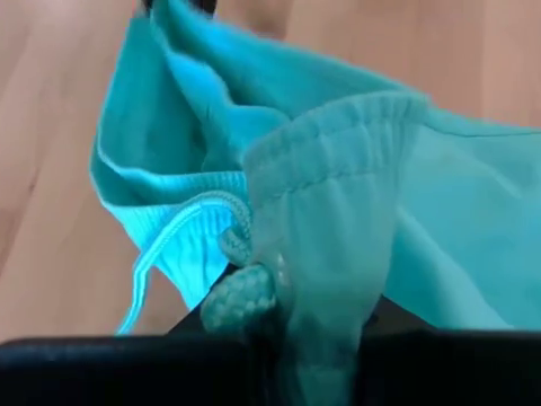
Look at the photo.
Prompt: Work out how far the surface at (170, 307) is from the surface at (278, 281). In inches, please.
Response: 6

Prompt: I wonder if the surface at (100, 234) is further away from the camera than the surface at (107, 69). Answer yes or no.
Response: no

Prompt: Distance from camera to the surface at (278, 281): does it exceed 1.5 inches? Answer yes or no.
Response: yes

